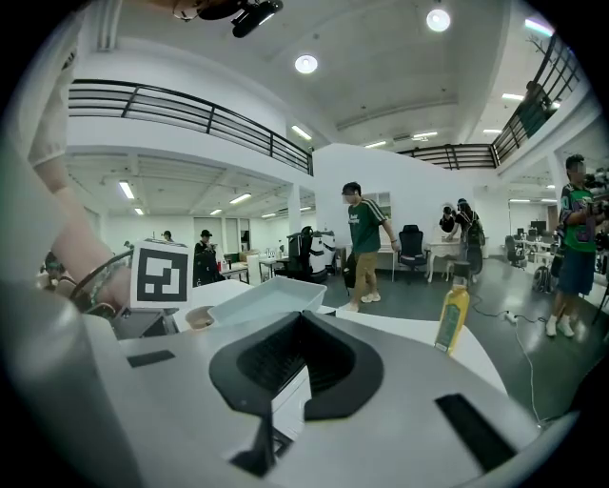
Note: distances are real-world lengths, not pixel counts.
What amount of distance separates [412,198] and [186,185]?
5455 millimetres

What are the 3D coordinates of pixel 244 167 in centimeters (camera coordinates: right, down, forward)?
(-115.4, -144.0, 245.7)

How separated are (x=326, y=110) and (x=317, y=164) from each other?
2901mm

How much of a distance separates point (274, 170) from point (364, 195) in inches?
84.54

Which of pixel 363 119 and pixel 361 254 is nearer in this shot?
pixel 361 254

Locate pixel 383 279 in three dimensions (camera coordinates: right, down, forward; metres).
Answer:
(1.627, 0.770, 2.715)

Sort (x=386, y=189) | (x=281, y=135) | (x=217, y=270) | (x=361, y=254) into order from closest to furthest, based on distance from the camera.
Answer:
(x=217, y=270)
(x=361, y=254)
(x=386, y=189)
(x=281, y=135)

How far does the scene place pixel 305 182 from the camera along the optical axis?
3.86 meters

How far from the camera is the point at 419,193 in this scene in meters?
2.51

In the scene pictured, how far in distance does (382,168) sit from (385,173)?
0.17m

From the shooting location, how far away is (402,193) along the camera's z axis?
2.70 m

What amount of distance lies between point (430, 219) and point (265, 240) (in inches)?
243.08

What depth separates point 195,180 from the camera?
2.90 m

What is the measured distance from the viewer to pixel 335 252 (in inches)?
135.61

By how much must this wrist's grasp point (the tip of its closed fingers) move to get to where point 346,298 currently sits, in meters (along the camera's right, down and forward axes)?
(0.667, 0.822, 1.999)

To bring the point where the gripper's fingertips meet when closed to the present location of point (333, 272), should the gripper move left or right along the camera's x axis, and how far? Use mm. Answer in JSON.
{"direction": "right", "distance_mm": 693}

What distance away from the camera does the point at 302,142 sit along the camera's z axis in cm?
531.7

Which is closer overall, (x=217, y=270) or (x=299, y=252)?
(x=217, y=270)

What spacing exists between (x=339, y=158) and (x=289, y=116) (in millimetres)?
2321

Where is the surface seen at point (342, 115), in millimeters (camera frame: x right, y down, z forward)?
(1531, -5147, 4635)

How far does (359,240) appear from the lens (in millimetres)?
1684

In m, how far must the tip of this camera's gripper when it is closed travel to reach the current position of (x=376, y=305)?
2.14

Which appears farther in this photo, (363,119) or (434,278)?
(363,119)

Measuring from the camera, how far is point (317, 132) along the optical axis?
4.57 m

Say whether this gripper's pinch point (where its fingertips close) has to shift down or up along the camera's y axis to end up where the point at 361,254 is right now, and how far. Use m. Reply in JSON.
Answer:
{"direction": "down", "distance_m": 0.102}

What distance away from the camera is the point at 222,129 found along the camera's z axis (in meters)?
2.17

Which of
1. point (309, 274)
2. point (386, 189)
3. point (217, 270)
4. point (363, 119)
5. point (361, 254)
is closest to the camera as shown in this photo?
point (217, 270)
